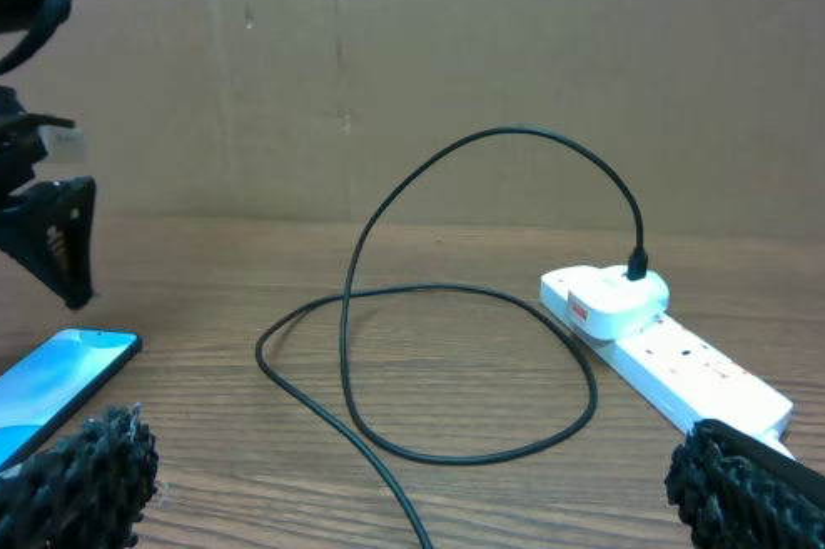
The white power strip at pixel (682, 364): still ahead of the fingertips after they advance 130 mm in the direction they face? Yes or no?
yes
Which way should the end effector shift to line up with the white power strip at pixel (682, 364), left or right?
right
